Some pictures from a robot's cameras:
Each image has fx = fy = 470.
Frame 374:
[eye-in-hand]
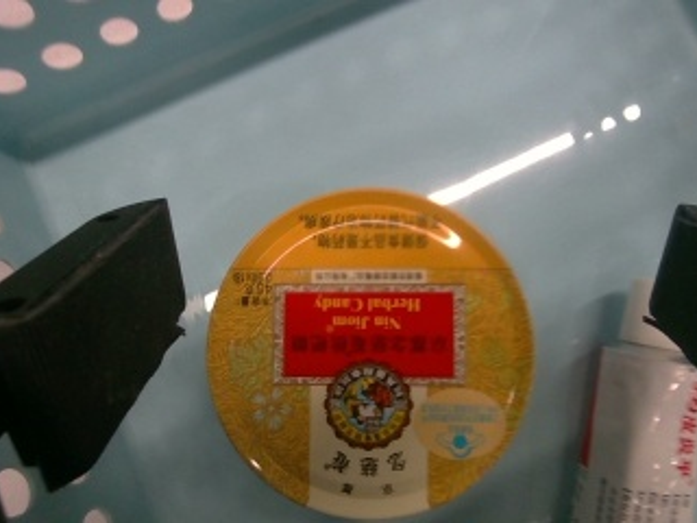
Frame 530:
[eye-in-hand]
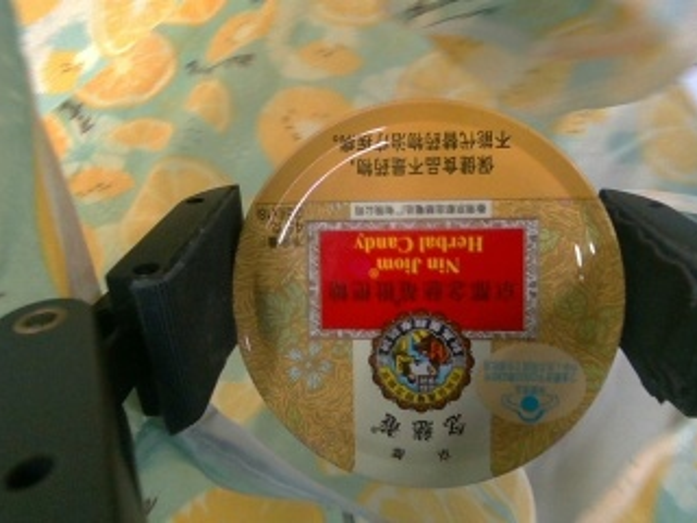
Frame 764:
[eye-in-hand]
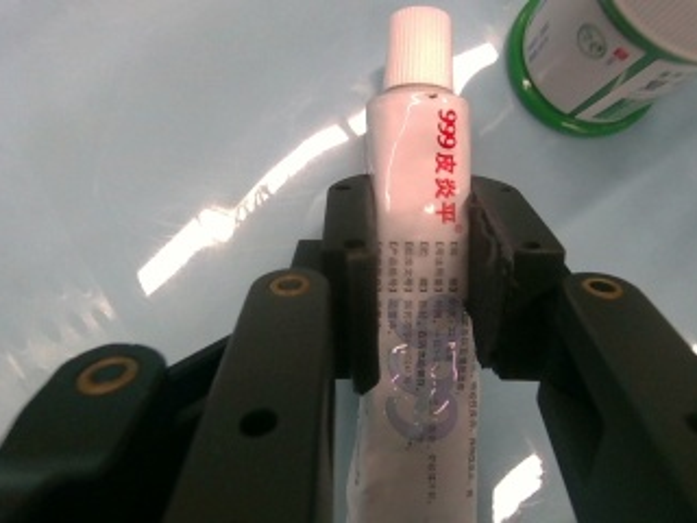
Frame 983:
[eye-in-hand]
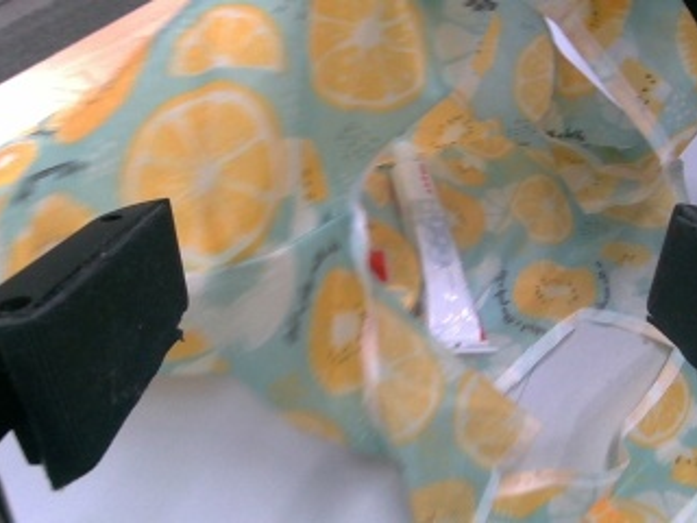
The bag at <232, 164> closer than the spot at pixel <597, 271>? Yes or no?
yes
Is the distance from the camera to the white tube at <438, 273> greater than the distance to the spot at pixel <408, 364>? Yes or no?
yes
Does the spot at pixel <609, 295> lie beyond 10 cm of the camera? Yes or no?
yes
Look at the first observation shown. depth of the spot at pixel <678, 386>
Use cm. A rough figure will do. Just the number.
10
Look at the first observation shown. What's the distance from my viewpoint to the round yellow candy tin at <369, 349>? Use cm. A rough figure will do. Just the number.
10
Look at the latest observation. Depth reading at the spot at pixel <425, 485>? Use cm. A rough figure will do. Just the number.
17
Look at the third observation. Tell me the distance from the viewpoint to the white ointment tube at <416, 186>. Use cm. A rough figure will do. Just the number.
9
